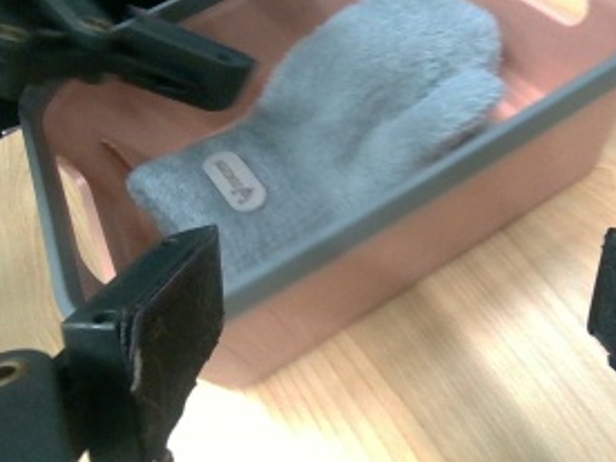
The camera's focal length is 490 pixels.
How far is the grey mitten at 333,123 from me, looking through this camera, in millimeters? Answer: Maybe 230 mm.
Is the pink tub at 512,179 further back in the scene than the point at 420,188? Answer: yep
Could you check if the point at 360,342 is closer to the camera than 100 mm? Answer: nope
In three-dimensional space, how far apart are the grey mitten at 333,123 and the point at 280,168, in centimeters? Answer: Estimated: 3.5 cm.
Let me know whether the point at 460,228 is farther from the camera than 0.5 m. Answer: nope
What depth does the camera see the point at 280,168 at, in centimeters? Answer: The depth is 22.0 cm.
